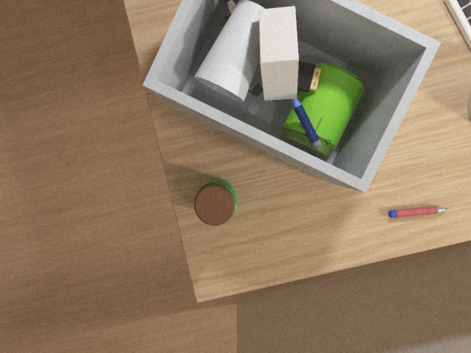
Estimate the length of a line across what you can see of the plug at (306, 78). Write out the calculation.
Physical size ≈ 4.0 cm
Edges: (304, 91), (310, 63)
Size in pixels = √((310 - 304)² + (91 - 63)²) = 29 px
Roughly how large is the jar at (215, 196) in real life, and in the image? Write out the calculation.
Physical size ≈ 6.8 cm
Edges: (215, 179), (215, 225)
Size in pixels = 225 - 179 = 46 px
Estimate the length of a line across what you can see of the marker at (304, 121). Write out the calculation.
Physical size ≈ 7.5 cm
Edges: (293, 98), (317, 146)
Size in pixels = √((317 - 293)² + (146 - 98)²) = 54 px
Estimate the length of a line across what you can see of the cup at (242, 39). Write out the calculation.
Physical size ≈ 12.8 cm
Edges: (217, 91), (260, 6)
Size in pixels = √((260 - 217)² + (91 - 6)²) = 95 px
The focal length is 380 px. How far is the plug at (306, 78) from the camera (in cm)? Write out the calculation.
Depth = focal length × physical size / size in pixels = 380 × 4.0 / 29 = 52.4 cm
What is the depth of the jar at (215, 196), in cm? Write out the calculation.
Depth = focal length × physical size / size in pixels = 380 × 6.8 / 46 = 56.2 cm
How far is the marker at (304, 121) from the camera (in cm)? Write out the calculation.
Depth = focal length × physical size / size in pixels = 380 × 7.5 / 54 = 52.8 cm
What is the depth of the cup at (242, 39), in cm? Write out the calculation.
Depth = focal length × physical size / size in pixels = 380 × 12.8 / 95 = 51.2 cm
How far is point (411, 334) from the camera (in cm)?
103.5
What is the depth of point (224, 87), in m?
0.477
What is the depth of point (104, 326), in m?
1.595
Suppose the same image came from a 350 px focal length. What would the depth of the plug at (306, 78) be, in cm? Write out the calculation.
Depth = focal length × physical size / size in pixels = 350 × 4.0 / 29 = 48.3 cm
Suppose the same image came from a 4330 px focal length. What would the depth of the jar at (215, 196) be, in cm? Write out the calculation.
Depth = focal length × physical size / size in pixels = 4330 × 6.8 / 46 = 640.1 cm
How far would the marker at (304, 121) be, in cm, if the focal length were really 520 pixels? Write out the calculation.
Depth = focal length × physical size / size in pixels = 520 × 7.5 / 54 = 72.2 cm
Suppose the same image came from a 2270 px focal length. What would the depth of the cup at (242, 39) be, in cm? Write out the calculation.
Depth = focal length × physical size / size in pixels = 2270 × 12.8 / 95 = 305.9 cm
